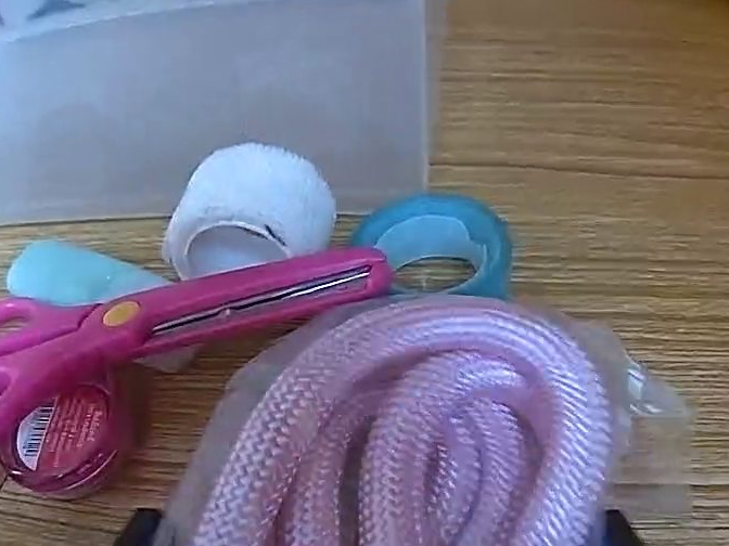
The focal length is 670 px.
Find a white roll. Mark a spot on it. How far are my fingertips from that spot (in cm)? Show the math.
Where the fingertips would meet: pixel (378, 539), depth ≈ 12.9 cm
White roll: pixel (257, 204), depth ≈ 14.6 cm
Forward = object depth - fingertip depth = 14.6 - 12.9 = 1.7 cm
Right of the fingertips ≈ -2.7 cm
Down from the fingertips ≈ -7.0 cm
Total distance = √(forward² + right² + down²) = √(1.7² + (-2.7)² + (-7.0)²) = 7.7 cm
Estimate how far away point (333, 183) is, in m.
0.179
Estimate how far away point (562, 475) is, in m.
0.106
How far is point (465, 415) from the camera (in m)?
0.118
